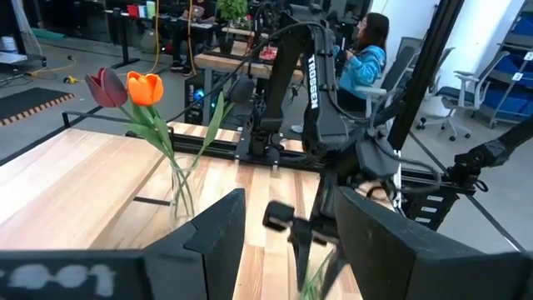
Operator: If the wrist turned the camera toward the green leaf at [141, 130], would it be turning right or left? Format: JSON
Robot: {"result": "left"}
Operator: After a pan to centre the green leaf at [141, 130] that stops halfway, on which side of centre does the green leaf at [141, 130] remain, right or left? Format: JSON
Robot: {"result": "left"}
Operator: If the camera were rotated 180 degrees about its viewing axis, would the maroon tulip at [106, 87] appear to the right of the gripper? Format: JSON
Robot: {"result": "yes"}
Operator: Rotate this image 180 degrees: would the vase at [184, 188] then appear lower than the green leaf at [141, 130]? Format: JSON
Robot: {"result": "no"}
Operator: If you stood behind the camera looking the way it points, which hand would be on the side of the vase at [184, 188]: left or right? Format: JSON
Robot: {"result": "left"}
